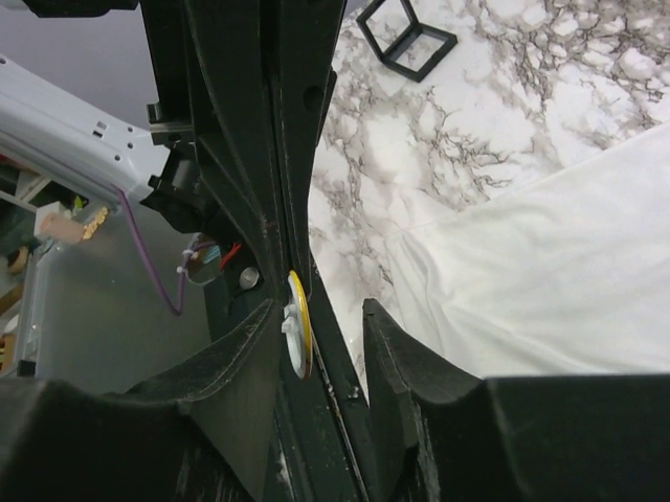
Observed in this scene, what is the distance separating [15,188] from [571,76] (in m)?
2.690

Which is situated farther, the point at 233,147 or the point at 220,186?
the point at 220,186

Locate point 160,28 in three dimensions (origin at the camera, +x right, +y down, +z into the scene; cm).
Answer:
(-6.0, -7.7, 13.9)

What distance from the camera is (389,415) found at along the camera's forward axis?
69 millimetres

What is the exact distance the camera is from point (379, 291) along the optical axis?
1.362ft

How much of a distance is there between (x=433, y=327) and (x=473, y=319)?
36mm

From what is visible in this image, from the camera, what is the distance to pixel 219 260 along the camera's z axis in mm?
555

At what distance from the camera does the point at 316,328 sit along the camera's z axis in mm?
437

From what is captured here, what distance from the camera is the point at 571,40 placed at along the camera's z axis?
1.369ft

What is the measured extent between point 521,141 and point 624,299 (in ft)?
0.580

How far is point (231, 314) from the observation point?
0.503 m

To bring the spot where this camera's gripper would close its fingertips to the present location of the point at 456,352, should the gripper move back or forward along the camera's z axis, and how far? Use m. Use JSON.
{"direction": "forward", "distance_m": 0.202}

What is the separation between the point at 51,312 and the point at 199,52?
2.617ft

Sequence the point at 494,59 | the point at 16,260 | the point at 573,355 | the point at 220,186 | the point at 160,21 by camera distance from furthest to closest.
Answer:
1. the point at 16,260
2. the point at 494,59
3. the point at 573,355
4. the point at 220,186
5. the point at 160,21

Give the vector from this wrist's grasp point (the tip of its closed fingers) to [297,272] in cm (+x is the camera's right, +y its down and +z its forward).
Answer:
(-1.0, -1.2, 1.5)

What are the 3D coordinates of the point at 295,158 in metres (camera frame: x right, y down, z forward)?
(-0.015, -0.035, 0.151)

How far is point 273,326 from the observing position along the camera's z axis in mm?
123

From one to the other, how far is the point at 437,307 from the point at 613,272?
0.142 metres

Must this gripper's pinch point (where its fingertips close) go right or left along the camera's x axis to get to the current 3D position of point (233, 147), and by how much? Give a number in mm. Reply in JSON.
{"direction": "left", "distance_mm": 30}

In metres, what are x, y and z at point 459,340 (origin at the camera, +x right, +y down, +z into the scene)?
(0.105, 0.075, 0.354)

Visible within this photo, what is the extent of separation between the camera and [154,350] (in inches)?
21.72

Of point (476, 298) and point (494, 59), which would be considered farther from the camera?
point (494, 59)

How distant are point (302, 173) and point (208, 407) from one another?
105 millimetres

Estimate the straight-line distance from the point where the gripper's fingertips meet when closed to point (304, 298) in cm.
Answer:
0.9

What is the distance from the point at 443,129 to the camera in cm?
45.6

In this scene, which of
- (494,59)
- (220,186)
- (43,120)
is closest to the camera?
(220,186)

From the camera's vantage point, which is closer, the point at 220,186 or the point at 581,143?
the point at 220,186
